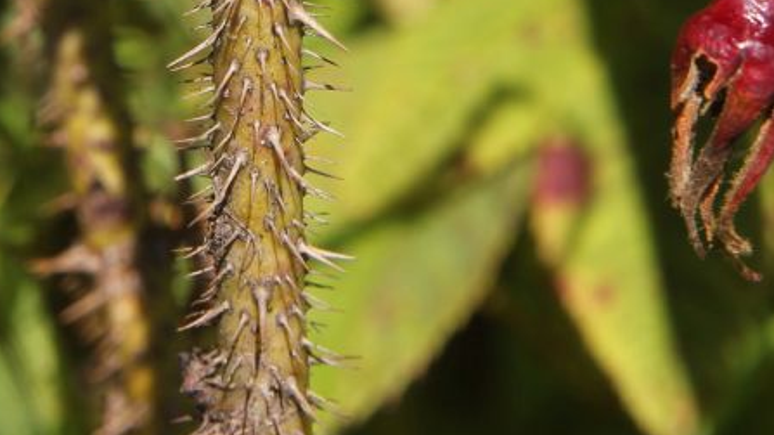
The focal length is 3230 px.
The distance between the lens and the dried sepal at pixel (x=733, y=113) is 13.4 cm.
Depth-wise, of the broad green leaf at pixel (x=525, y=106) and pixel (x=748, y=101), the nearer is pixel (x=748, y=101).
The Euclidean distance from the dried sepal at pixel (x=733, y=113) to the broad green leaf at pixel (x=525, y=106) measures 7.3 cm.
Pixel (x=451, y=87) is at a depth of 20.9 cm.
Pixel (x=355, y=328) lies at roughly 19.9 cm from the camera.
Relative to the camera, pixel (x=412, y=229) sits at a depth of 20.6 cm.
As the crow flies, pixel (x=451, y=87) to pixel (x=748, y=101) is 7.5 cm.
